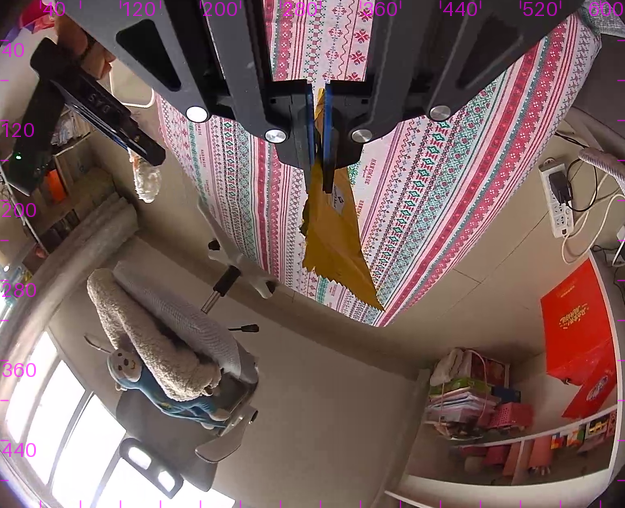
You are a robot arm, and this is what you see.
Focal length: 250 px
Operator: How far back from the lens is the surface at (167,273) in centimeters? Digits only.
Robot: 134.3
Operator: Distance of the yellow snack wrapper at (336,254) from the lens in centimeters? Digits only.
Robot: 9.8
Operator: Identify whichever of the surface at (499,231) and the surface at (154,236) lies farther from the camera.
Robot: surface at (154,236)
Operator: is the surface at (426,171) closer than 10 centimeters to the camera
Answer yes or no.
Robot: no
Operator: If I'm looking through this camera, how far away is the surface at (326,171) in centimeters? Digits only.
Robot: 9.2
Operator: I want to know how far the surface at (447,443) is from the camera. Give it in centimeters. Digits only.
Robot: 85.0
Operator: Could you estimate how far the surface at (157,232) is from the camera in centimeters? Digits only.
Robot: 142.7
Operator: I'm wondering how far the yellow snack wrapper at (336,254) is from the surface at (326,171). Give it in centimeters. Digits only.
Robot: 3.2
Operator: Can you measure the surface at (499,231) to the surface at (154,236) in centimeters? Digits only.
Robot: 181.7
